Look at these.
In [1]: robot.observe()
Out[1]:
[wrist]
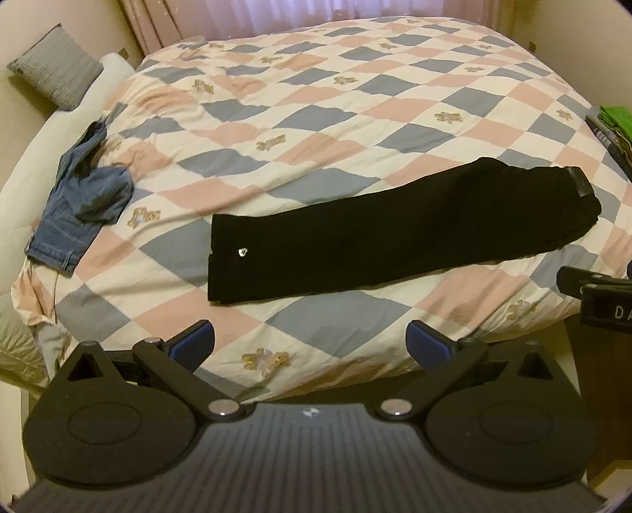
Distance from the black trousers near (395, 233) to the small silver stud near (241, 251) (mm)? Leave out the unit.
269
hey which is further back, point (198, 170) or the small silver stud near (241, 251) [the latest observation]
point (198, 170)
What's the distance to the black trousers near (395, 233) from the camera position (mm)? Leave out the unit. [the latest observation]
500
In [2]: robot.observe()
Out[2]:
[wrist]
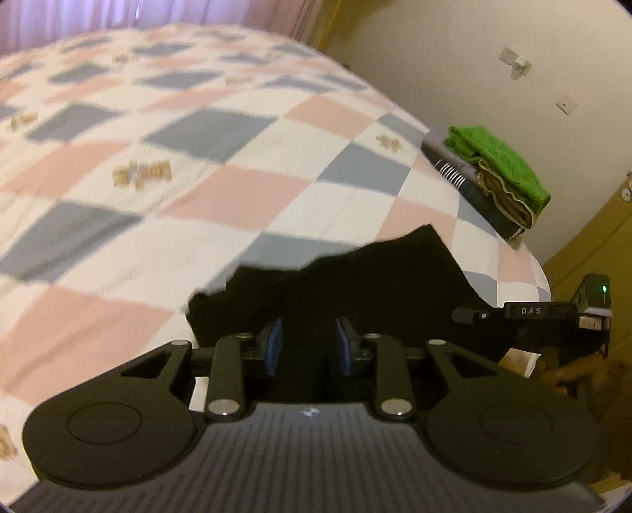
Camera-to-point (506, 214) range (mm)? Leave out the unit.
518
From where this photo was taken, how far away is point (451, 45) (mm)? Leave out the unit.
1190
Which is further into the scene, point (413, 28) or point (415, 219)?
point (413, 28)
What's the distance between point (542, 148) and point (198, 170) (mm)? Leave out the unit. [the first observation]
882
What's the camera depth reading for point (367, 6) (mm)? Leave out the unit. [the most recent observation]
1413
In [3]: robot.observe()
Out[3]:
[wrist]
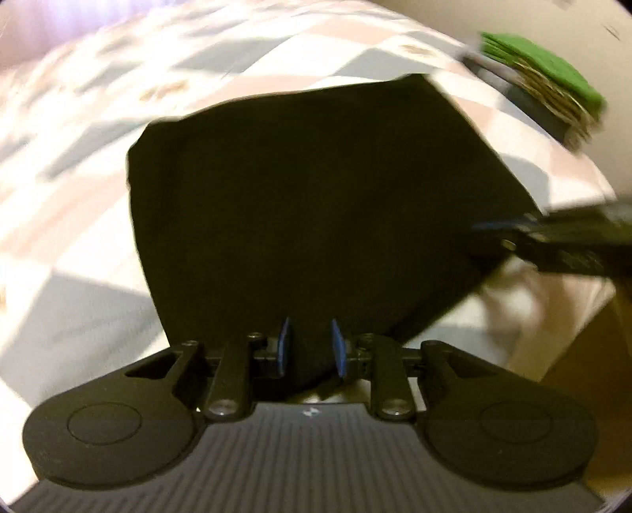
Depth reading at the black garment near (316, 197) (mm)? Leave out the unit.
199
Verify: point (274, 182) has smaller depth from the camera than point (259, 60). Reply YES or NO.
YES
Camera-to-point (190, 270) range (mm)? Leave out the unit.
171
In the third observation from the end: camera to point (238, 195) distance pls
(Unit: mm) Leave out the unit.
567
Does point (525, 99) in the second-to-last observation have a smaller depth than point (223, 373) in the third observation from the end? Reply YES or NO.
NO
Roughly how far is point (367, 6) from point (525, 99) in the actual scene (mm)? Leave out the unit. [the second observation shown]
1182
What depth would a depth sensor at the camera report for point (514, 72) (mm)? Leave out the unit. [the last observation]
384
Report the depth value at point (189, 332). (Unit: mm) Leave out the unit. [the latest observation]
155
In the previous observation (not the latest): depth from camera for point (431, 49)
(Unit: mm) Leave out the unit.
1286
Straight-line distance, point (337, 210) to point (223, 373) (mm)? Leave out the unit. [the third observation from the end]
346
